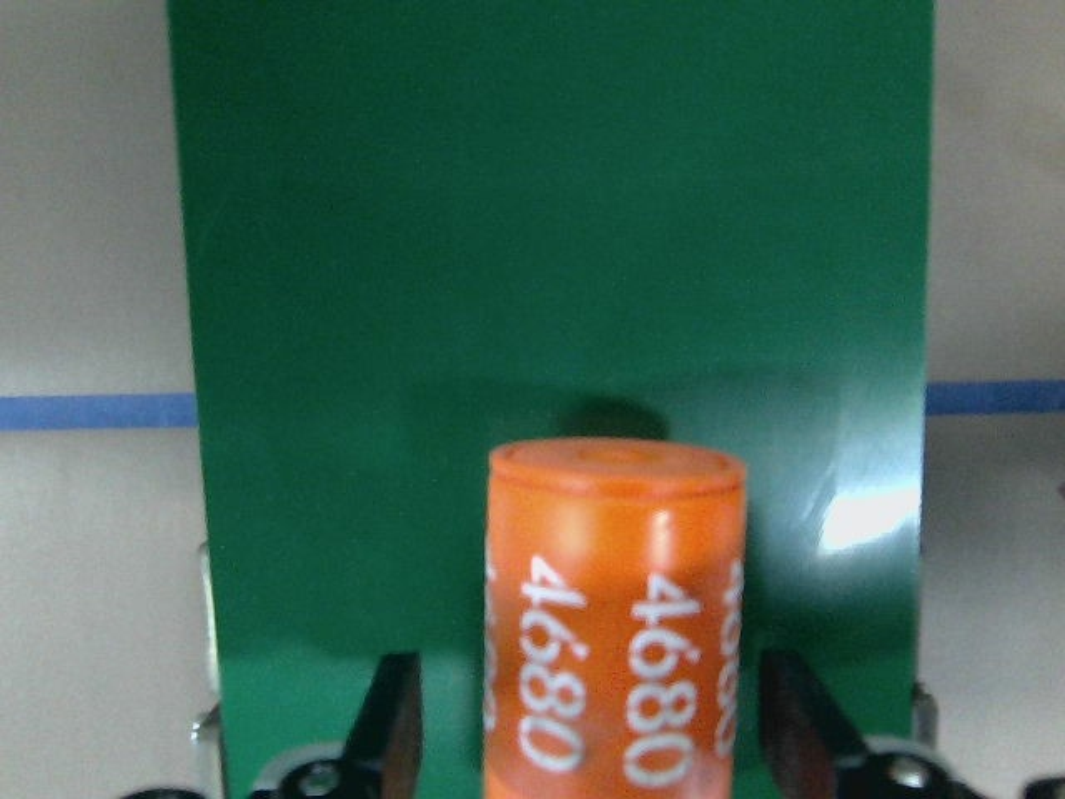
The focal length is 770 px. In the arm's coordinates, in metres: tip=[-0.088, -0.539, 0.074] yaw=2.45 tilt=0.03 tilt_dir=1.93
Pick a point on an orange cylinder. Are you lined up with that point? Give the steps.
Orange cylinder: pixel (616, 618)
Spot straight below the gripper: (596, 679)
Offset right in the image ≈ 0.000 m
Offset up in the image ≈ 0.026 m
Image right, in the arm's axes = (cos(yaw), sin(yaw)) = (cos(2.45), sin(2.45)) = (-0.770, 0.638)
Image up, in the arm's axes = (-sin(yaw), cos(yaw)) = (-0.638, -0.770)
Move = offset right × image right + offset up × image up = 0.000 × (-0.770, 0.638) + 0.026 × (-0.638, -0.770) = (-0.017, -0.020) m
New position = tip + move = (-0.088, -0.539) + (-0.017, -0.020) = (-0.105, -0.559) m
Length of the move = √((-0.017)² + (-0.020)²) = 0.026 m
Lined up (within 0.02 m)? 0.026 ≥ 0.02, so no
